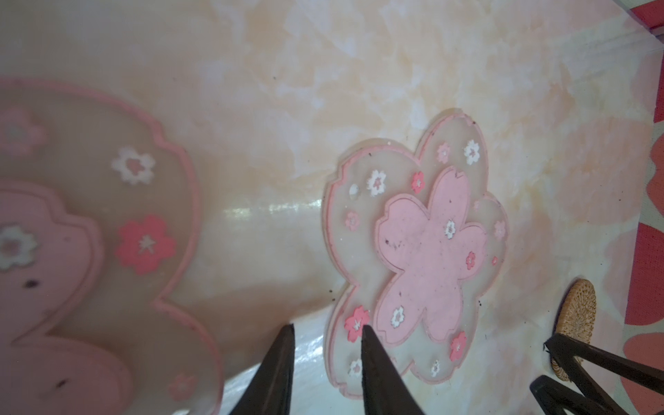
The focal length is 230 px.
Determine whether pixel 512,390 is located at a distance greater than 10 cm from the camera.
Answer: Yes
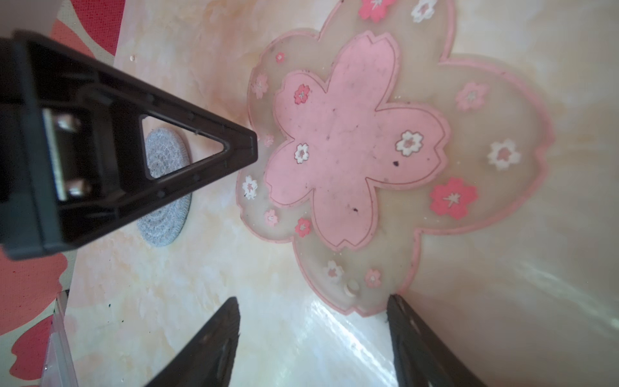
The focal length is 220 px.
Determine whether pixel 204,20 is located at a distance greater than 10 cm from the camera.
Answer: Yes
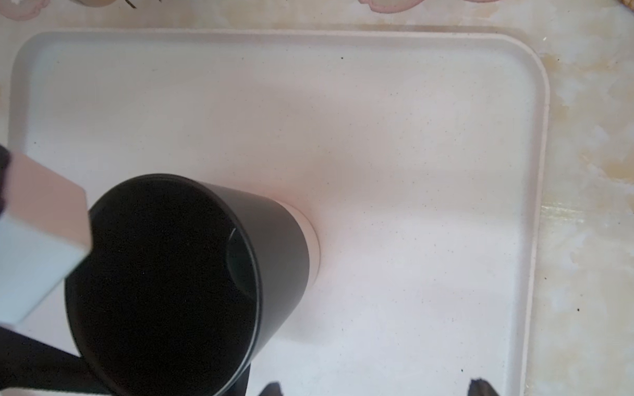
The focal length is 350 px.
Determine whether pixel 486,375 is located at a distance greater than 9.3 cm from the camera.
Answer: Yes
